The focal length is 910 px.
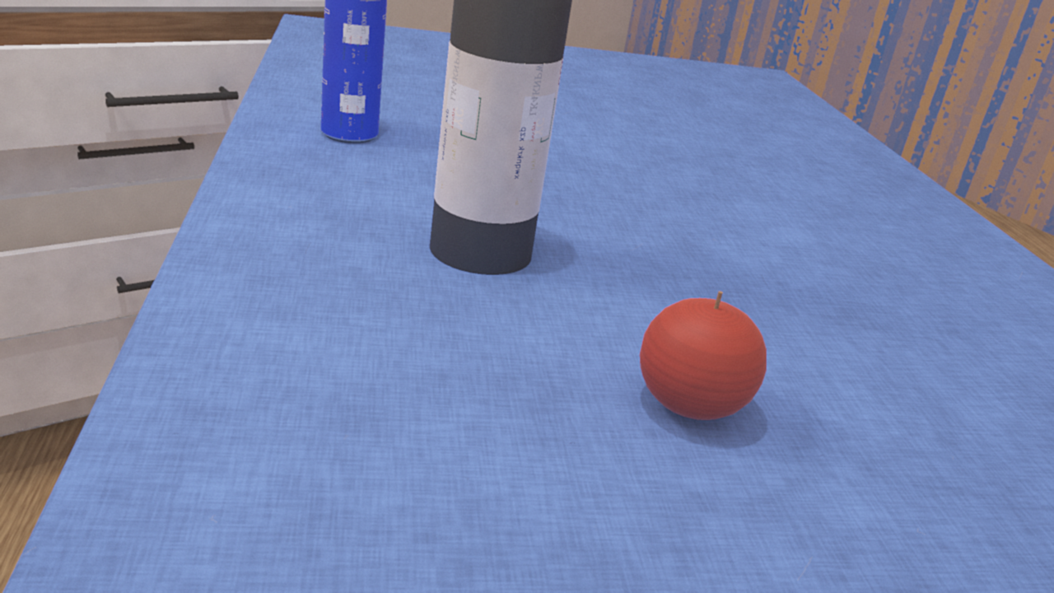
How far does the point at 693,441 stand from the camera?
1.644ft

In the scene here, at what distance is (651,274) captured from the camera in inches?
26.76

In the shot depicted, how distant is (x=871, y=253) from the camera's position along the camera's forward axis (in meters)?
0.78

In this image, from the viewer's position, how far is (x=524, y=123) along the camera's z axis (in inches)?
23.38

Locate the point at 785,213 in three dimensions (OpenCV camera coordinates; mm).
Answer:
(235, -75, 832)

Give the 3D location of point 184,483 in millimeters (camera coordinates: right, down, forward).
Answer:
(-157, 85, 417)

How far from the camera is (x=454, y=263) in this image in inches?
25.27

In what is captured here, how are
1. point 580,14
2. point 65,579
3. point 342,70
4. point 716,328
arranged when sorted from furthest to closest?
point 580,14 > point 342,70 > point 716,328 > point 65,579

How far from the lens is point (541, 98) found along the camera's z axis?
592 millimetres

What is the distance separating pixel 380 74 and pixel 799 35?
3221 millimetres

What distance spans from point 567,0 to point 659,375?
0.25 m

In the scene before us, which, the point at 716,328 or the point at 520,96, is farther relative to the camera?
the point at 520,96

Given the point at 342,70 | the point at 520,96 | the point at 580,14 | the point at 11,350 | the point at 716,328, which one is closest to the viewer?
the point at 716,328

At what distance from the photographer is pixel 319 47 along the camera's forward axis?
1.11 metres

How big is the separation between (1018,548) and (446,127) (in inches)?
16.29

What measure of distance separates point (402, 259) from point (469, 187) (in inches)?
2.98

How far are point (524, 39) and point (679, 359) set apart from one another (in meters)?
0.22

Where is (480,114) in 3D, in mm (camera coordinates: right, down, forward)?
(-30, -117, 588)

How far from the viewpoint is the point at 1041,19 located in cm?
294.6

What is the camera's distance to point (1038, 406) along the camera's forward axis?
0.59 metres

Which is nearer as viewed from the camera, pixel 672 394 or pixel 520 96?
pixel 672 394

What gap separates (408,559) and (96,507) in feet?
0.45

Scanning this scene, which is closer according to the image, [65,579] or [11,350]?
[65,579]
